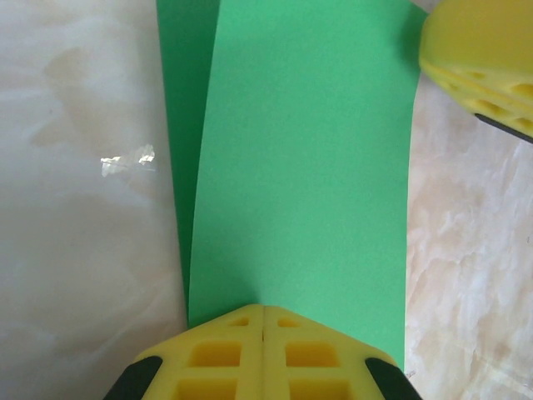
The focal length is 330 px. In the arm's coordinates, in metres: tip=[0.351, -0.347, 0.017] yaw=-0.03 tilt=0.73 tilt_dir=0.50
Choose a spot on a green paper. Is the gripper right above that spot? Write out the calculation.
Green paper: at (301, 214)
Going straight down, the gripper lands at: (259, 319)
Offset right in the picture ≈ 0.013 m
Offset up in the picture ≈ 0.029 m
Picture right, in the arm's axes = (cos(yaw), sin(yaw)) = (cos(-0.03), sin(-0.03)) = (1.000, -0.030)
Picture up, in the arm's axes = (-sin(yaw), cos(yaw)) = (0.030, 1.000)
Move = offset right × picture right + offset up × picture up = 0.013 × (1.000, -0.030) + 0.029 × (0.030, 1.000) = (0.014, 0.029) m
Goal = tip + move = (0.351, -0.347) + (0.014, 0.029) = (0.365, -0.318) m
Distance to move = √(0.014² + 0.029²) = 0.032 m
Lined up (within 0.02 m)? 0.032 ≥ 0.02, so no
